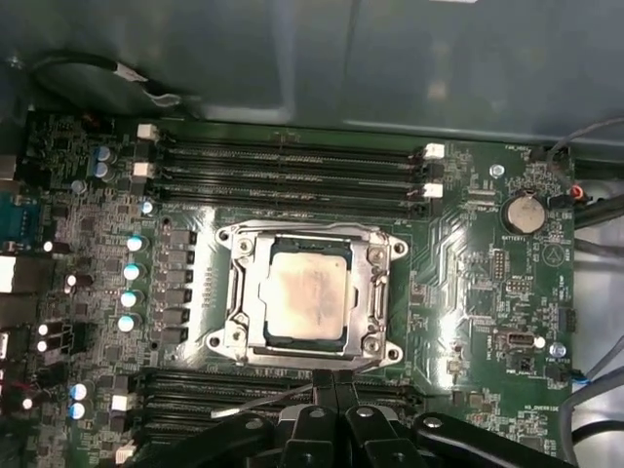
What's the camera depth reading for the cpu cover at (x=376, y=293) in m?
0.199 m
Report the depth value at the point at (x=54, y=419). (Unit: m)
0.199 m
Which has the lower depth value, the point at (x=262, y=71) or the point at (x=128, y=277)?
The point at (x=262, y=71)
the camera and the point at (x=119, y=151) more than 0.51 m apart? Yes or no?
No
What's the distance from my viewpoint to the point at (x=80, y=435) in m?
0.198 m
